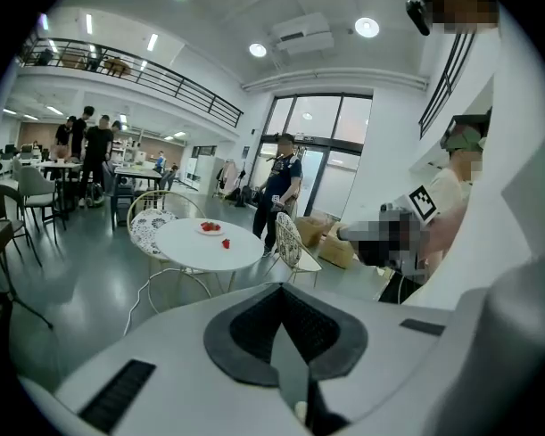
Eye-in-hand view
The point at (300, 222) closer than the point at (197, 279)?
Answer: No
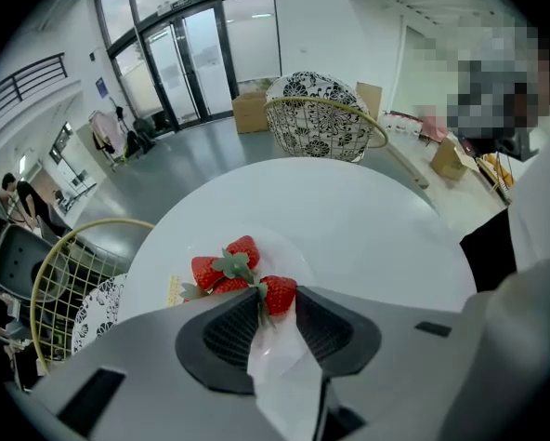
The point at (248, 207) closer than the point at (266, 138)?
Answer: Yes
